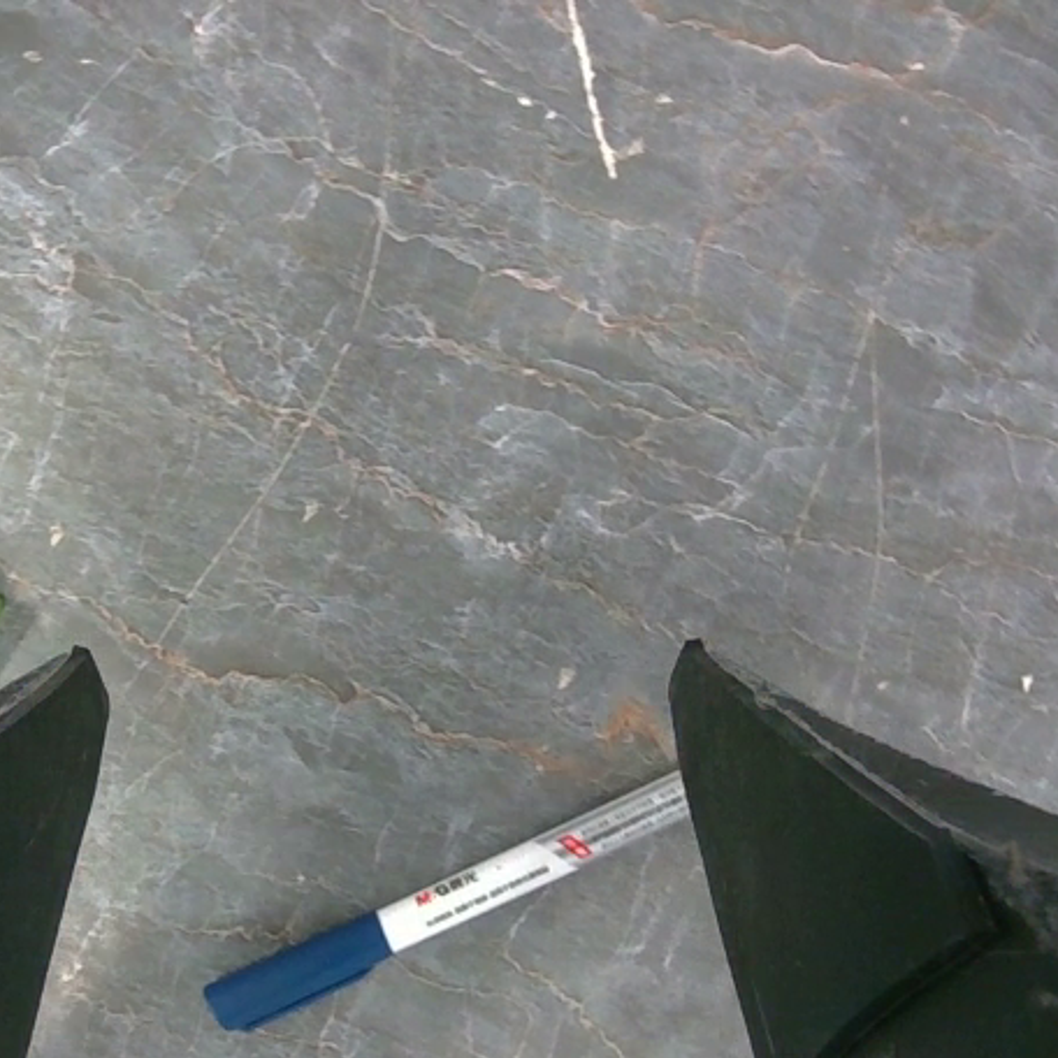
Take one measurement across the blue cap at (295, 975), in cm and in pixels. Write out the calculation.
Physical size ≈ 4.1 cm
Edge pixels: (214, 1014), (381, 935)
Apparent size = √((381 - 214)² + (1014 - 935)²) = 185 px
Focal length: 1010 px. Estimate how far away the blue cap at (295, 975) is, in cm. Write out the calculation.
Depth = focal length · physical size / apparent size = 1010 · 4.1 / 185 = 22.4 cm
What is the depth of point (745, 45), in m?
0.248
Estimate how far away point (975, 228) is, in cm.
25.5
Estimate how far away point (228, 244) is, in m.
0.232
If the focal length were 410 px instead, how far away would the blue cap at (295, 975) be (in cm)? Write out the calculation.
Depth = focal length · physical size / apparent size = 410 · 4.1 / 185 = 9.1 cm
